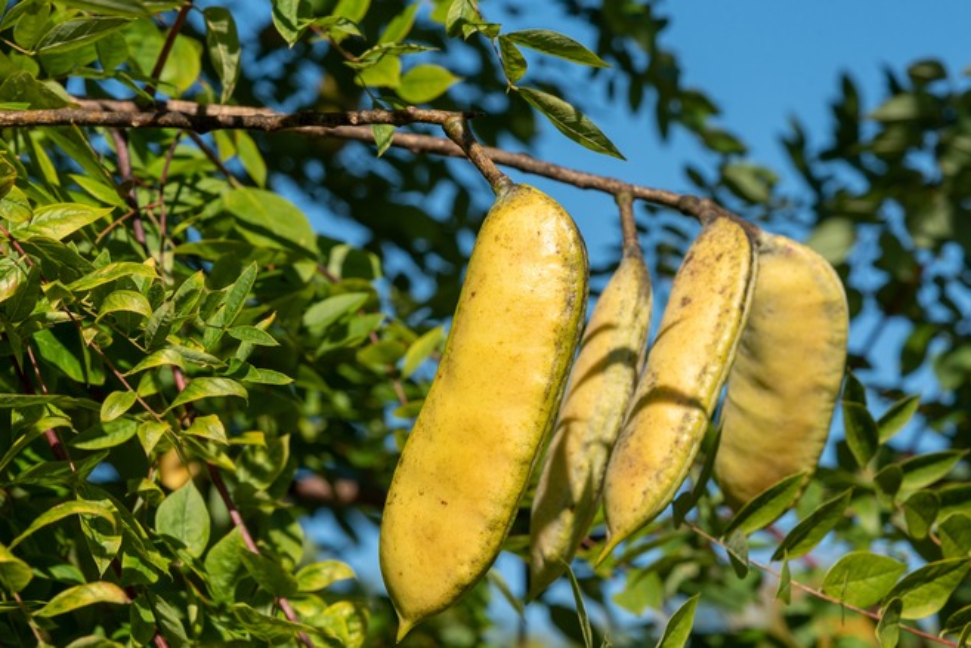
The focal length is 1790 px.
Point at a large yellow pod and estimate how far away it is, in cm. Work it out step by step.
Position in the image: (486, 406)
Opposite edges: (402, 636), (553, 201)
Apparent span = √((553 - 402)² + (636 - 201)²) = 460 px
True span ≈ 15.2 cm
Distance from the camera = focal length × true span / apparent span = 1790 × 15.2 / 460 = 59.1 cm
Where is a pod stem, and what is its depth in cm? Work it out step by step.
Position in the image: (476, 153)
Opposite edges: (448, 119), (504, 188)
Apparent span = √((504 - 448)² + (188 - 119)²) = 89 px
True span ≈ 3.0 cm
Distance from the camera = focal length × true span / apparent span = 1790 × 3.0 / 89 = 60.3 cm
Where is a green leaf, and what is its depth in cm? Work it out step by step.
Position in the image: (64, 514)
Opposite edges: (9, 543), (110, 506)
Apparent span = √((110 - 9)² + (543 - 506)²) = 108 px
True span ≈ 3.4 cm
Distance from the camera = focal length × true span / apparent span = 1790 × 3.4 / 108 = 56.4 cm
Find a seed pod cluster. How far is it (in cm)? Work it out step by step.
Position in the image: (606, 394)
Opposite edges: (385, 514), (832, 274)
Apparent span = √((832 - 385)² + (514 - 274)²) = 507 px
True span ≈ 18.5 cm
Distance from the camera = focal length × true span / apparent span = 1790 × 18.5 / 507 = 65.3 cm
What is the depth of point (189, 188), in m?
0.773
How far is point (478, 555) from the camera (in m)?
0.589
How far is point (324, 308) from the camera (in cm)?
77.4
